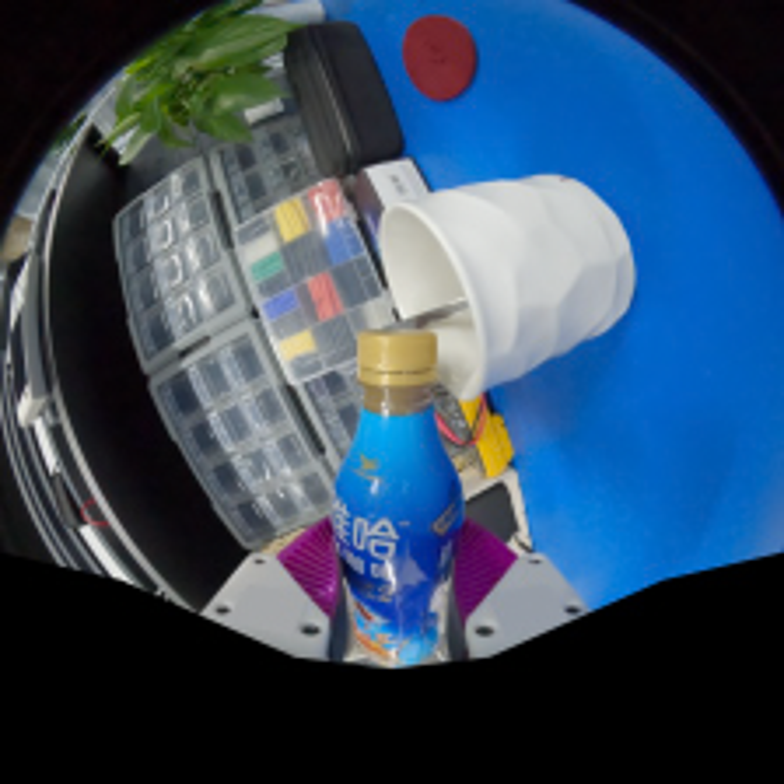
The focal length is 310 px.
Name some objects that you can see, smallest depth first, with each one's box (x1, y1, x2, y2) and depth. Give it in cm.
- white cup: [378, 175, 637, 399]; 8.1 cm
- small white box: [354, 158, 430, 252]; 21.4 cm
- yellow connector: [273, 200, 312, 242]; 27.0 cm
- clear plastic organizer box: [234, 178, 392, 385]; 28.6 cm
- clear plastic organizer box: [116, 161, 252, 374]; 30.0 cm
- clear plastic organizer box: [210, 112, 322, 228]; 30.1 cm
- yellow connector: [276, 329, 315, 360]; 30.7 cm
- yellow connector: [458, 399, 514, 480]; 30.7 cm
- clear plastic organizer box: [150, 322, 332, 550]; 33.9 cm
- clear plastic organizer box: [304, 364, 360, 462]; 36.8 cm

